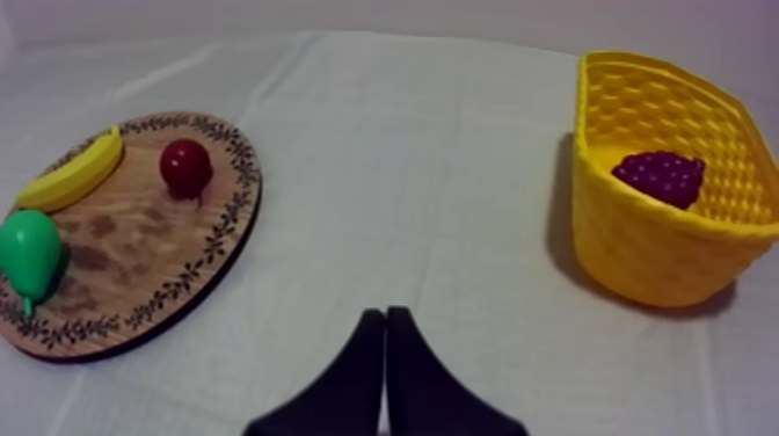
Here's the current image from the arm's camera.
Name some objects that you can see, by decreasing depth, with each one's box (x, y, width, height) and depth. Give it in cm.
- yellow toy banana: [16, 125, 107, 87], 34.9 cm
- red toy apple: [160, 139, 53, 60], 34.8 cm
- round wooden board: [0, 112, 262, 249], 32.3 cm
- purple toy grapes: [612, 151, 93, 59], 31.8 cm
- green toy pear: [0, 210, 63, 107], 27.4 cm
- yellow basket: [573, 52, 206, 255], 24.8 cm

